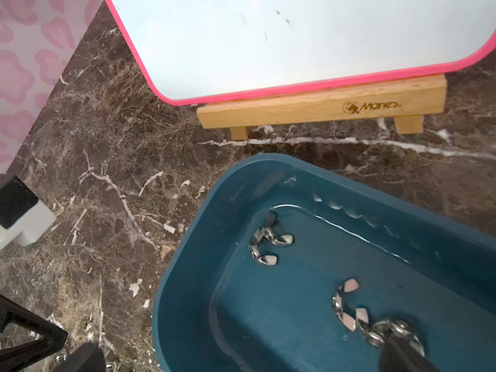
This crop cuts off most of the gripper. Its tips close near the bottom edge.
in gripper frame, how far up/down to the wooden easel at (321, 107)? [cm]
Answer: You'd move 4.8 cm up.
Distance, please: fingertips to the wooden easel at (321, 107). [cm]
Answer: Roughly 17.6 cm.
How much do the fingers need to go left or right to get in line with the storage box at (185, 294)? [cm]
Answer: Probably 4.3 cm left.
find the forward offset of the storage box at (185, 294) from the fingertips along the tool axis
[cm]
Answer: 11.3 cm ahead.
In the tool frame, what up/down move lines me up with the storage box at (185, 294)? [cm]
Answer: It's 8.3 cm down in the gripper's frame.
